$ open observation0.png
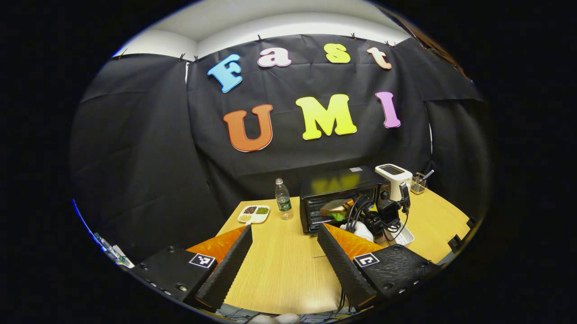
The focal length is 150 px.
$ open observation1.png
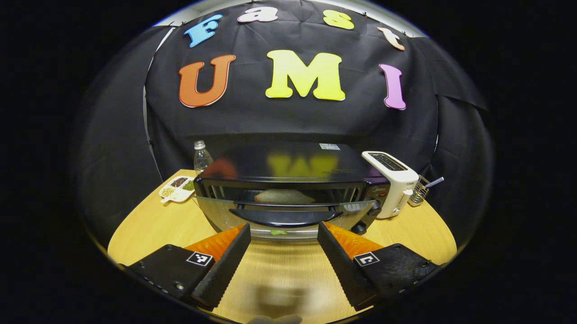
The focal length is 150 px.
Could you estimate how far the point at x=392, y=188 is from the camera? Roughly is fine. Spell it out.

twenty-eight centimetres

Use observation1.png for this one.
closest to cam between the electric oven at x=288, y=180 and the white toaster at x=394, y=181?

the electric oven

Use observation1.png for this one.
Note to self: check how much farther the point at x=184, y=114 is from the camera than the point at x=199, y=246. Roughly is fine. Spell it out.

forty-five centimetres

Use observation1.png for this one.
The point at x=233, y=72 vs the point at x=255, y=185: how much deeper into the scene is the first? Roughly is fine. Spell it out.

twenty-eight centimetres

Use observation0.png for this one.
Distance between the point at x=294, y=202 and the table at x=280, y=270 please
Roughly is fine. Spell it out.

forty-six centimetres

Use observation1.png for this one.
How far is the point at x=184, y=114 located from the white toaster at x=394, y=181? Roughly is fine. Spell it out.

eighty-six centimetres

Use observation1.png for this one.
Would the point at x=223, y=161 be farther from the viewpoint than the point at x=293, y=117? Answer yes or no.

no

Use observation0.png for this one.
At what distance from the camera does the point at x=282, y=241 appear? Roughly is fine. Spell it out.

forty-nine centimetres

